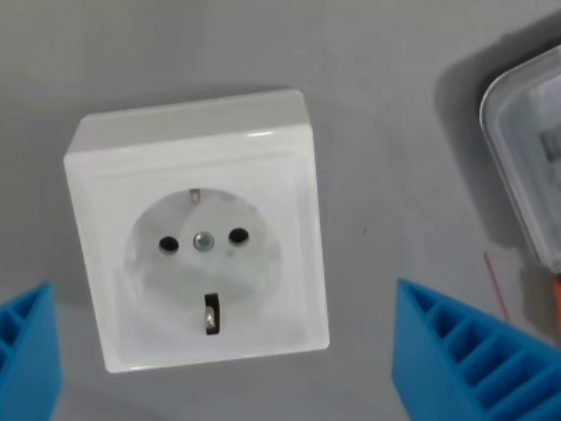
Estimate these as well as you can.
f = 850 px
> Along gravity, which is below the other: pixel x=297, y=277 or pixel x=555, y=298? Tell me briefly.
It's pixel x=555, y=298.
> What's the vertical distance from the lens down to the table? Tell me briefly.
The camera is at 24.9 cm.
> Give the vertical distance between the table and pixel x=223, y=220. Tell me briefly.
Its height is 3.3 cm.
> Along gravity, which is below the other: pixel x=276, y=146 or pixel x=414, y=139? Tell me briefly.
Pixel x=414, y=139 is lower.
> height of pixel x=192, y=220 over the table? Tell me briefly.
Its height is 3.3 cm.
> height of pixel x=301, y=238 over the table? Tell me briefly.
Its height is 4.9 cm.
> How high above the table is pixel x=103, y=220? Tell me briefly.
Its height is 4.8 cm.
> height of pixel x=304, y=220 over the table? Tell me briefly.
It's 4.9 cm up.
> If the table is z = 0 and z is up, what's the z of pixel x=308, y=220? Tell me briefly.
Its height is 4.9 cm.
